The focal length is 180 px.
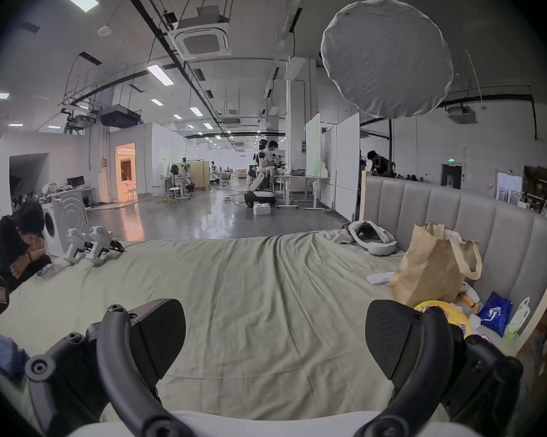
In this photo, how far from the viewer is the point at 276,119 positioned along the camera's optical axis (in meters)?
6.516

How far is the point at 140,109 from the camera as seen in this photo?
187.40 inches

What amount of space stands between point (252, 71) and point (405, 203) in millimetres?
6814

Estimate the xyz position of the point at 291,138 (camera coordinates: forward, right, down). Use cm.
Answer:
(543.1, 56.8, -256.1)

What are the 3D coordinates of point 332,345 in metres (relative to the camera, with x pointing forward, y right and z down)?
(0.332, 0.133, 0.288)

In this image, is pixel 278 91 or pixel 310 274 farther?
pixel 278 91

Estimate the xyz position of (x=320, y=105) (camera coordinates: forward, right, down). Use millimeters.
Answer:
(5871, 1748, -4253)

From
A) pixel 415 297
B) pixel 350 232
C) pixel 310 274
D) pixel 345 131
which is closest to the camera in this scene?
pixel 415 297

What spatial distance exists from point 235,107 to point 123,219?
19.503 ft

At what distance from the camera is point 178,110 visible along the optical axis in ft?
19.019

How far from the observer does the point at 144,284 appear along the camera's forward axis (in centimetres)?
51.4

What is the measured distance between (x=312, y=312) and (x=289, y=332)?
0.097 m

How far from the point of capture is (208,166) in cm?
633.8

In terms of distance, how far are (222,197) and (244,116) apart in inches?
152.24

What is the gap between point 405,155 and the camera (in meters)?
6.103

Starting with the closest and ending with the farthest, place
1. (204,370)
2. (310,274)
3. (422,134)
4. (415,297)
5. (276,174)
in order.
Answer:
1. (204,370)
2. (415,297)
3. (310,274)
4. (276,174)
5. (422,134)

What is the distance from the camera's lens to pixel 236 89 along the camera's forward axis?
19.071ft

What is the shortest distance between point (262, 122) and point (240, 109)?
3.721ft

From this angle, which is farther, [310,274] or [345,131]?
[345,131]

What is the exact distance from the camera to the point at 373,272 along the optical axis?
609mm

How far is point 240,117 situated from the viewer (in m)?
6.651

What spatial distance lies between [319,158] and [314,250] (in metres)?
3.219
